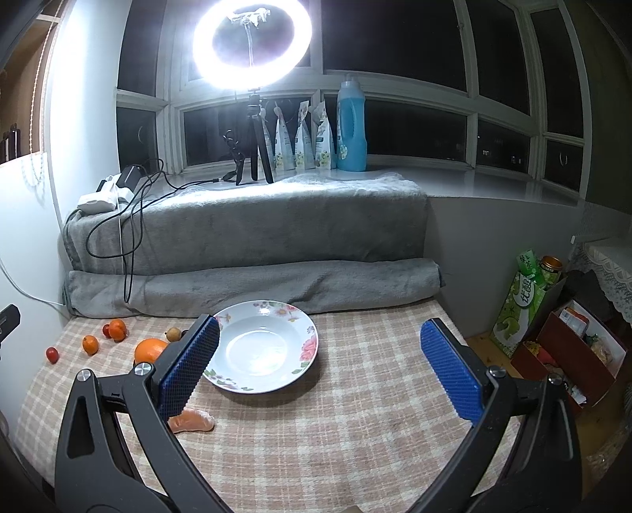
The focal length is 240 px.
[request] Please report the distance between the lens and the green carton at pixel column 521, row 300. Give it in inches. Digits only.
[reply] 18.8
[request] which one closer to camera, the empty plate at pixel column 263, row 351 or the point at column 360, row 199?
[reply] empty plate at pixel column 263, row 351
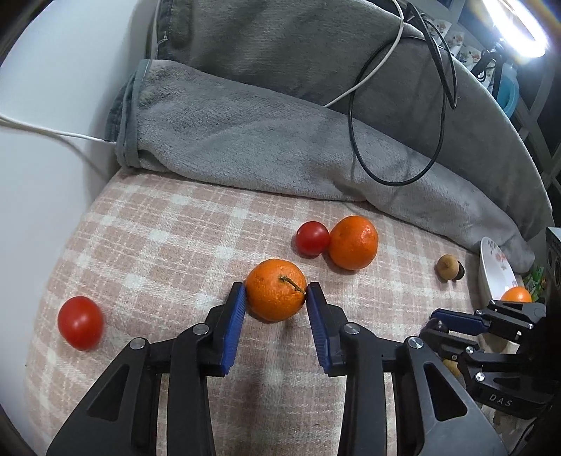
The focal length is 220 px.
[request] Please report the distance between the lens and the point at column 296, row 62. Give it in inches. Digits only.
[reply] 6.0
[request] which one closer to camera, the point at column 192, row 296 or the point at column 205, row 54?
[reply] point at column 192, row 296
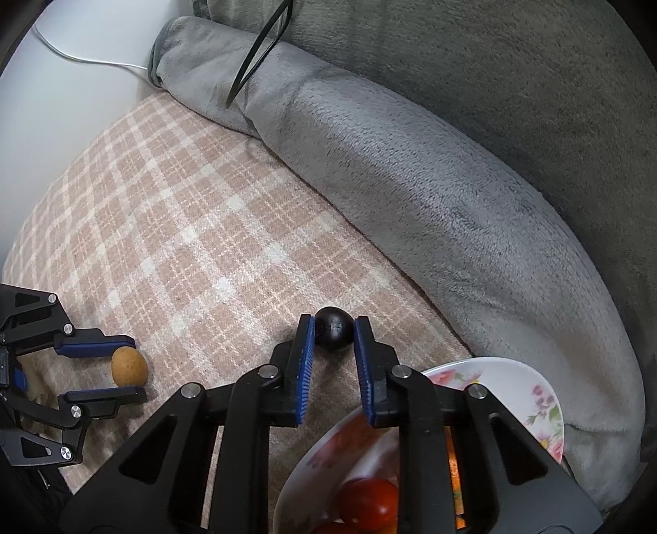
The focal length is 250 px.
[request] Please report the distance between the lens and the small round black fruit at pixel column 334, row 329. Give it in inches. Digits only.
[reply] 4.7
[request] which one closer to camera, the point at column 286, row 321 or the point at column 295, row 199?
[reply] point at column 286, row 321
